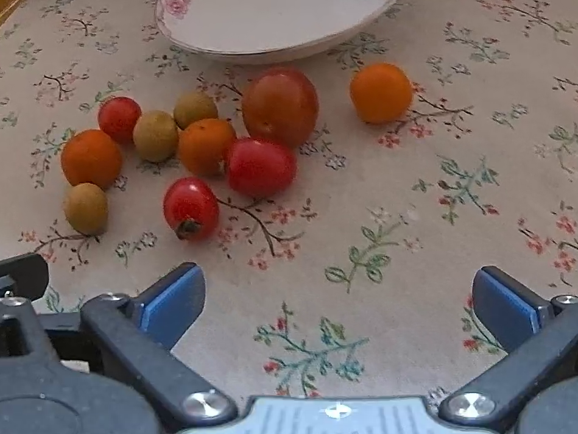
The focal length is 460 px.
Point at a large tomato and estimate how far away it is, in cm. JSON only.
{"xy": [279, 106], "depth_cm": 22.2}
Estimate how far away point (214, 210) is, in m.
0.204
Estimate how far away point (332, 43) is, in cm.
25.9
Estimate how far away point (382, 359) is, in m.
0.169
